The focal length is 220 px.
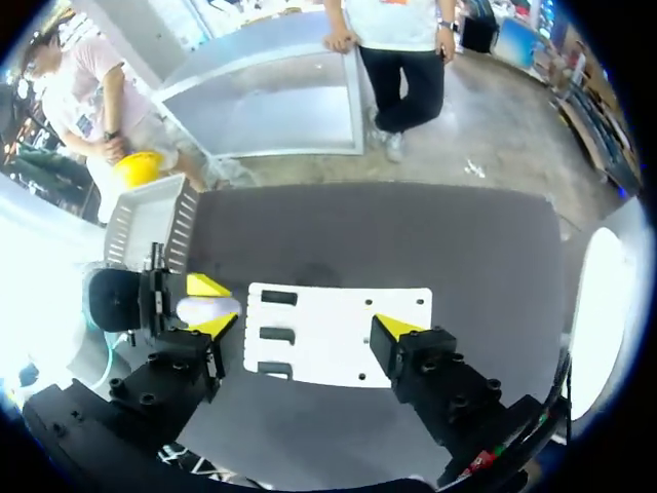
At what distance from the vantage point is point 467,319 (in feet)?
0.885

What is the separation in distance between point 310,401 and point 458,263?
0.332 m

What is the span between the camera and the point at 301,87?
91.7 cm

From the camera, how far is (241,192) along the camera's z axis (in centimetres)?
42.1

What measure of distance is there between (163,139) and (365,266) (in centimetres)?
96.9

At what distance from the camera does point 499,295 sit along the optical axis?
26.3 centimetres

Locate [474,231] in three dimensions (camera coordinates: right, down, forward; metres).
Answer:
(0.275, -0.016, 0.303)

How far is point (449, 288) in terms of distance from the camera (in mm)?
292

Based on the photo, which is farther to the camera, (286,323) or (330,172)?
(330,172)

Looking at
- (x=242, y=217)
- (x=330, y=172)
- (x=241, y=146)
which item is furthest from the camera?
(x=241, y=146)

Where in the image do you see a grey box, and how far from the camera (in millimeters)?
(145, 221), 481 millimeters

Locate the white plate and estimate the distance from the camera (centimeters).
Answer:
[339,328], 30.9 centimeters

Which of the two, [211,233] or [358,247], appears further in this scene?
[211,233]

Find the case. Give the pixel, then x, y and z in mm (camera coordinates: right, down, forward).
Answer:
(203,306), at (-94, 55, 160)

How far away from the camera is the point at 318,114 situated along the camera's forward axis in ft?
3.459

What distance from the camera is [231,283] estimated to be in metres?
0.371

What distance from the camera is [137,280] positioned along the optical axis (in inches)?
6.98

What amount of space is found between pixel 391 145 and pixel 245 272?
3.582 ft

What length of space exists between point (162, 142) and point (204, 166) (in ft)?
2.875

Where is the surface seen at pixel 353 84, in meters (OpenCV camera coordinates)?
(0.160, -0.662, 0.738)
